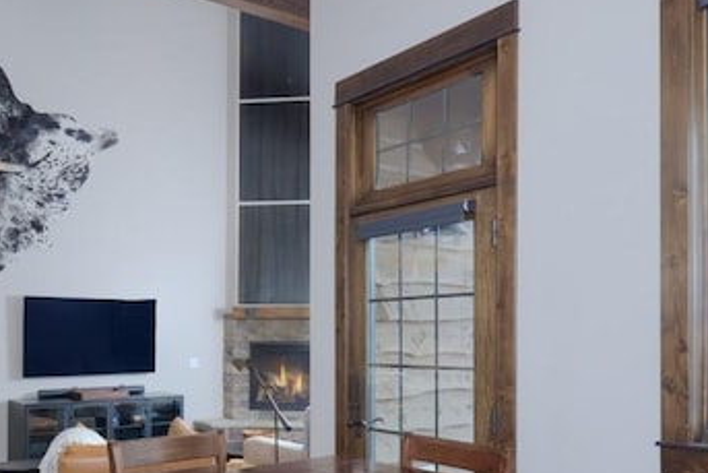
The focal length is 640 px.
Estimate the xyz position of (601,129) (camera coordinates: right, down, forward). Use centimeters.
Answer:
(83, -35, 245)

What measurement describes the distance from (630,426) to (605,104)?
3.61 ft

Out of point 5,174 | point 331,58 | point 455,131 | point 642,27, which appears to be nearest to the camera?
point 642,27

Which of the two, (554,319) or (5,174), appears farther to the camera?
(5,174)

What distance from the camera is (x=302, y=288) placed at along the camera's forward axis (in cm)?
719

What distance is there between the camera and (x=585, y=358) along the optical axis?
7.88 feet

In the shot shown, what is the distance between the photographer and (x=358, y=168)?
11.1ft

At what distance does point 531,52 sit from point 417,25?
652mm

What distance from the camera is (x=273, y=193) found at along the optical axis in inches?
291

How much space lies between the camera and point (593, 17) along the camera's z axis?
99.4 inches

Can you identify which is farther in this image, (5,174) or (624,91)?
(5,174)

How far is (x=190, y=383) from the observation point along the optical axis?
676cm

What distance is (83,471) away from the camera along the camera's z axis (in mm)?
3134

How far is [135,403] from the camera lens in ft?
19.1

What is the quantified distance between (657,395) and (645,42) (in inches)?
45.2

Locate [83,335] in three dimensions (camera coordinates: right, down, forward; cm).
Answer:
(-268, 97, 592)

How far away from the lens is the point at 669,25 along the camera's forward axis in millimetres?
2314

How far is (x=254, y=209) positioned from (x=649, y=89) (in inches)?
214

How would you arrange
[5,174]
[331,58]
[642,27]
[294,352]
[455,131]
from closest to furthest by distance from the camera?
[642,27], [455,131], [331,58], [5,174], [294,352]

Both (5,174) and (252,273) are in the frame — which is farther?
(252,273)

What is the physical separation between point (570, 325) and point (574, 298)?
98 mm

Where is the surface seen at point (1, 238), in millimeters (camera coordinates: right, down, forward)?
(-3309, 2, 5575)

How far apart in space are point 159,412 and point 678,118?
5236 mm
